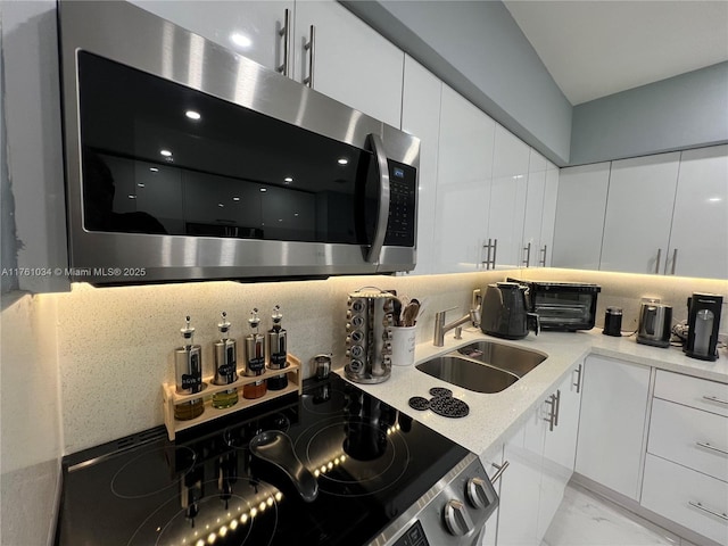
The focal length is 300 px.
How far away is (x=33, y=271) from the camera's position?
396 mm

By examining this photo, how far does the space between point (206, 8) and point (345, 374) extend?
3.57 ft

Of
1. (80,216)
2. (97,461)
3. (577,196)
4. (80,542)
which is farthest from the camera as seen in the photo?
(577,196)

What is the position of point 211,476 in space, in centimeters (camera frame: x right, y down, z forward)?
(-34, 45, 66)

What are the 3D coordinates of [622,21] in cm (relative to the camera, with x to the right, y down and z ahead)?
(117, -114, 135)

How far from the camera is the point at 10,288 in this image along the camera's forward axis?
1.17 feet

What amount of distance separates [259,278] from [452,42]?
1018 millimetres

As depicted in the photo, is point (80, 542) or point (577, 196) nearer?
point (80, 542)

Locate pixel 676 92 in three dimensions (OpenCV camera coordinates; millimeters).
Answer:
(1831, -1057, 1750)

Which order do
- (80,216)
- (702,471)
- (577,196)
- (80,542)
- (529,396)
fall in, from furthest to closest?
(577,196) > (702,471) > (529,396) > (80,542) > (80,216)

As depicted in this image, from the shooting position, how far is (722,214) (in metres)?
1.66

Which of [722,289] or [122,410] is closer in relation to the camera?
[122,410]

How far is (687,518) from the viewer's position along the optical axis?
1.50 m

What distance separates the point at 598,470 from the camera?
68.7 inches

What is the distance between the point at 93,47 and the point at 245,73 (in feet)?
0.69

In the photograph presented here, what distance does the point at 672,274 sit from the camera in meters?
1.78

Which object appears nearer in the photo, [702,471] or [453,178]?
[453,178]

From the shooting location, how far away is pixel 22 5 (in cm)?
37

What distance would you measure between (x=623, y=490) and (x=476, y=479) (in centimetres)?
172

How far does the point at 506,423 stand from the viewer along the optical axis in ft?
2.88

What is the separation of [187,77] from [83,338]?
0.62 metres

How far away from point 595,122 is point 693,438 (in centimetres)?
194

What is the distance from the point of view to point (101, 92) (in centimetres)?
42
